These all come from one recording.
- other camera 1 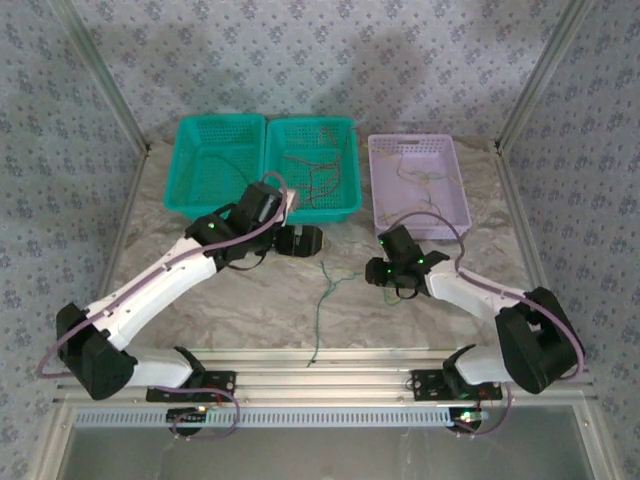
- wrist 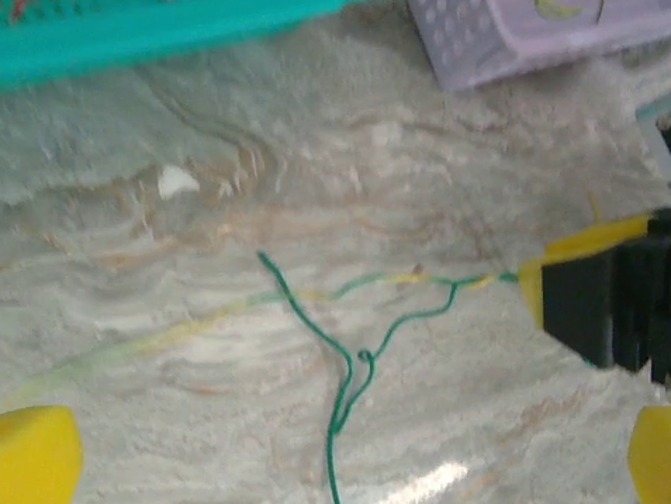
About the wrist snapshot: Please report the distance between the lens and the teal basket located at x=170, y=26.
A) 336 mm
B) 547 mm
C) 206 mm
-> C
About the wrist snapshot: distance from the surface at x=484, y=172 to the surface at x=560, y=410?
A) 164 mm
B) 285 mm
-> A
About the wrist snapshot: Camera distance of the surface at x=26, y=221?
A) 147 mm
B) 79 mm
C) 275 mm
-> C
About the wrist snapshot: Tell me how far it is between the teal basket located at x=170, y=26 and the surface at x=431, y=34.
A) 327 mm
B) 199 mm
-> B
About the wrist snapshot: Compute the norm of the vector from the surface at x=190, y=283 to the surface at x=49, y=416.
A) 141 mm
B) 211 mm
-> B
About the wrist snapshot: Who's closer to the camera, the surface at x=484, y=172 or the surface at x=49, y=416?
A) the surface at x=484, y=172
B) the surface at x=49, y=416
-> B
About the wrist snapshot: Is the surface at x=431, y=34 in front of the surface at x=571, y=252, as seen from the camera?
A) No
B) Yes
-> A
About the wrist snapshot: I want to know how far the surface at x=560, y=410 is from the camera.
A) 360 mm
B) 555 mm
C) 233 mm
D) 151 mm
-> A
